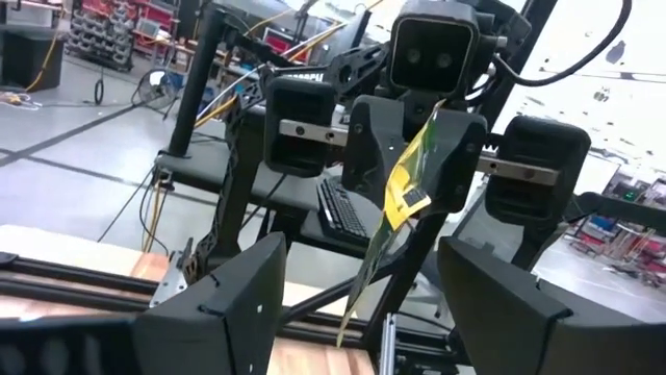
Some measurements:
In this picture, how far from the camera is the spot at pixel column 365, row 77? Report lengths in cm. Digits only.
29.6
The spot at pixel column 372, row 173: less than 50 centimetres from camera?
Yes
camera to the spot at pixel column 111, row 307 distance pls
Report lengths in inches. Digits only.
22.9
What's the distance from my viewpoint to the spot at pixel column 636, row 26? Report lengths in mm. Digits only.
3659
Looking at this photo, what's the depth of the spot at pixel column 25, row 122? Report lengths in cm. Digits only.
291.5
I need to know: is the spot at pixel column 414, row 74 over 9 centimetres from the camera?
Yes
